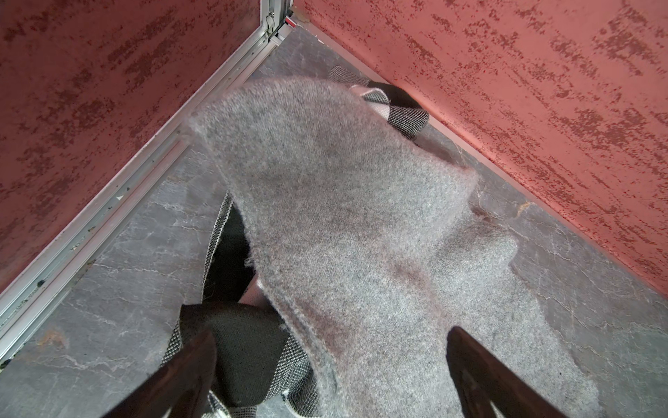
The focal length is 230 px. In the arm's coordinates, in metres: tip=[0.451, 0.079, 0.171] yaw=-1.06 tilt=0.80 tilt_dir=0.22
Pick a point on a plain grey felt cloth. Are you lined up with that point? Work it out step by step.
Plain grey felt cloth: at (381, 264)
Spot straight below the gripper: (299, 314)
Offset right in the image ≈ 0.070 m
Offset up in the image ≈ 0.035 m
Image right, in the arm's axes = (cos(yaw), sin(yaw)) = (cos(-1.06), sin(-1.06)) = (0.489, -0.872)
Image up, in the arm's axes = (-sin(yaw), cos(yaw)) = (0.872, 0.489)
Move = offset right × image right + offset up × image up = 0.070 × (0.489, -0.872) + 0.035 × (0.872, 0.489) = (0.065, -0.044) m
New position = tip + move = (0.451, 0.079) + (0.065, -0.044) = (0.516, 0.035) m
Distance to move = √(0.065² + (-0.044)²) = 0.078 m
Lined up (within 0.02 m)? 0.078 ≥ 0.02, so no
